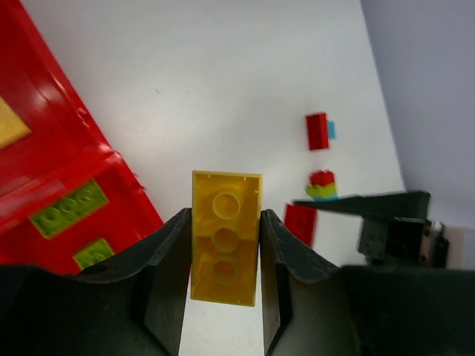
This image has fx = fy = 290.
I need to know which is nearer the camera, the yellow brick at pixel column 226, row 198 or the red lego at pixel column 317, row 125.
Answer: yellow brick
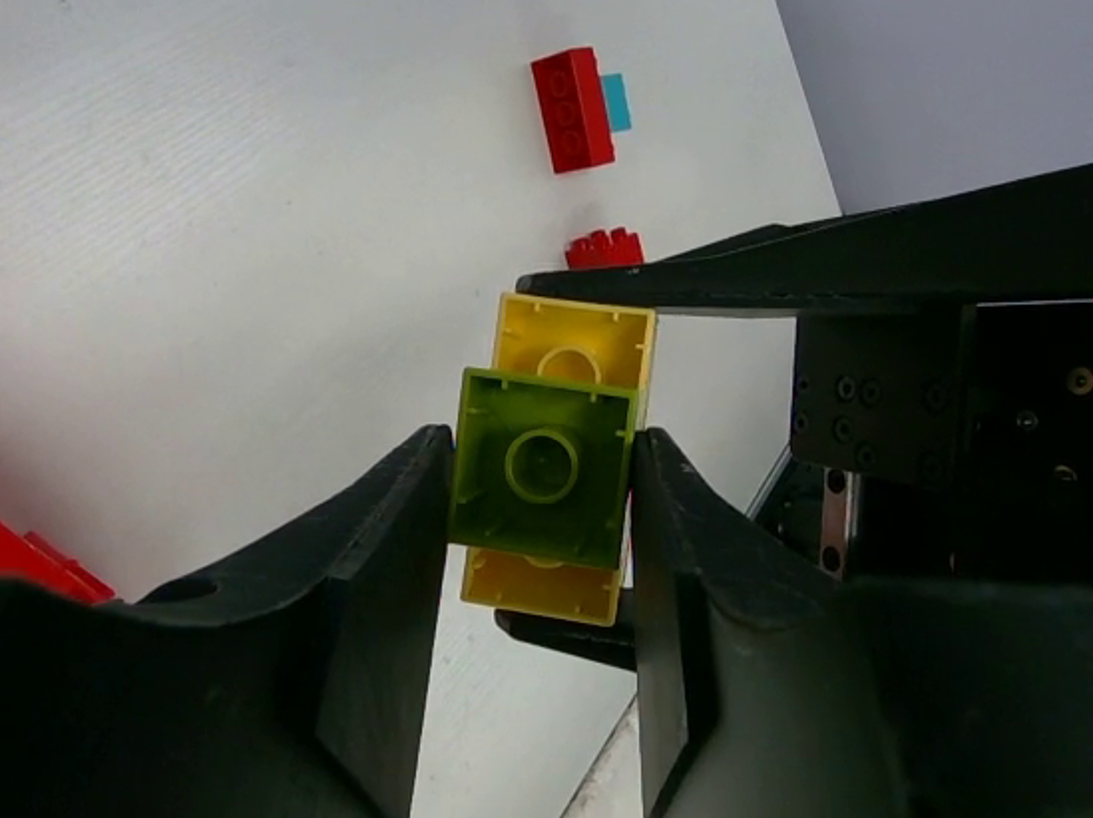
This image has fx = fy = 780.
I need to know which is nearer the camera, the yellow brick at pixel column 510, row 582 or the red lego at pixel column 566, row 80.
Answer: yellow brick
